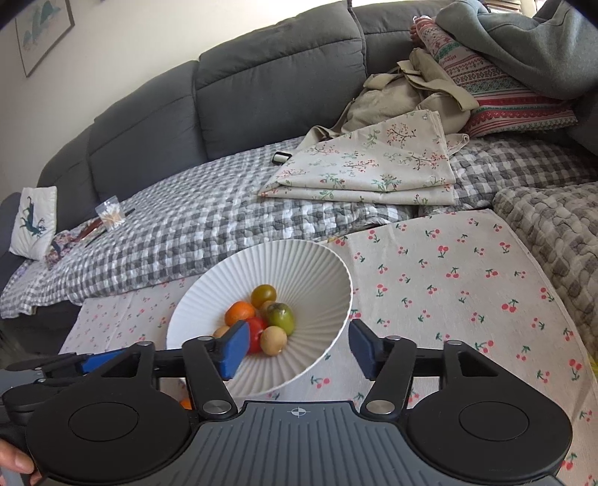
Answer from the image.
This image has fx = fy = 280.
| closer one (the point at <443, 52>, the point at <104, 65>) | The point at <443, 52> |
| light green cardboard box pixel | Not in this picture |
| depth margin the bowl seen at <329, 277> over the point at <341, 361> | 4 cm |
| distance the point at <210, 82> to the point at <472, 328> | 100 cm |
